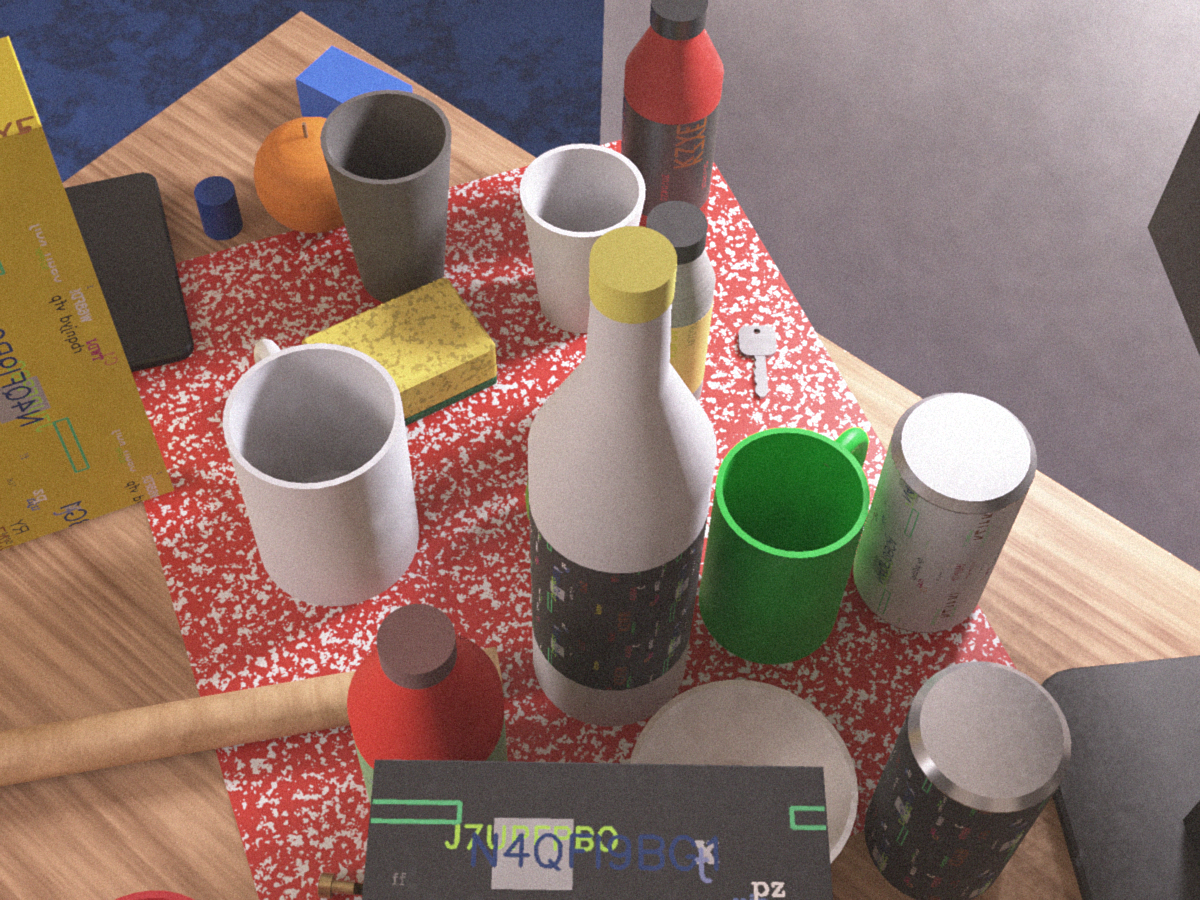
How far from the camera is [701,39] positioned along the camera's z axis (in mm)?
860

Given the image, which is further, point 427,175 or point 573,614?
point 427,175

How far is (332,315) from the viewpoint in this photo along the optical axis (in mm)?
922

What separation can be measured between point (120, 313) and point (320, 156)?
0.467ft

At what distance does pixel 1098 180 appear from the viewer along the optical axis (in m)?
1.167

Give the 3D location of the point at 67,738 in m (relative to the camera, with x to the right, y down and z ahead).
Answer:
(-0.245, 0.133, 0.748)

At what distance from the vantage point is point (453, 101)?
1.937 metres

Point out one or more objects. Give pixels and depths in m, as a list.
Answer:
- key [758, 351]: 0.910 m
- cup [575, 204]: 0.901 m

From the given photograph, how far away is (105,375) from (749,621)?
0.325 m

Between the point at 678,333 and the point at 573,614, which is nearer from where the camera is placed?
the point at 573,614

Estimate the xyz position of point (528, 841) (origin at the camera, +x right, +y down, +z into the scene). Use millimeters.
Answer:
(-24, 131, 543)

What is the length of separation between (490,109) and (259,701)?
128.2cm

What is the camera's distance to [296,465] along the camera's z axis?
841 mm

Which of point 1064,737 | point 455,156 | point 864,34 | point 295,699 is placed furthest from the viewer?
point 864,34

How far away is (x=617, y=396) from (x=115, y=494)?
35.2 cm

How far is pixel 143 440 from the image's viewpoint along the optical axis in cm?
81.0

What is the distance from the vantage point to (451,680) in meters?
0.630

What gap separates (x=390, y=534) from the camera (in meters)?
0.790
